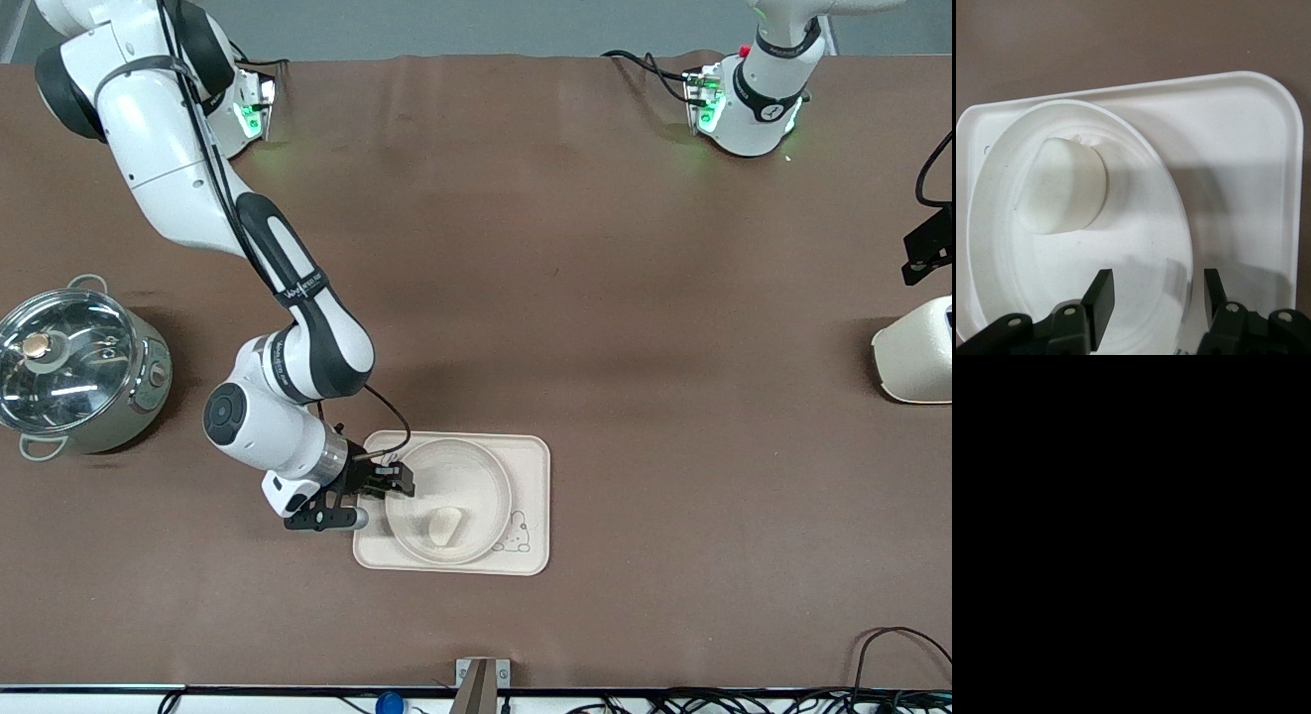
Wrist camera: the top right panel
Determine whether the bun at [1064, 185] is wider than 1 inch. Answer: Yes
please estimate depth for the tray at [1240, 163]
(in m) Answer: 0.167 meters
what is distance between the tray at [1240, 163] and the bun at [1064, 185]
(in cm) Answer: 10.5 centimeters
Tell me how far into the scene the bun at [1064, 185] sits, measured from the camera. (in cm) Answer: 17.1 centimeters
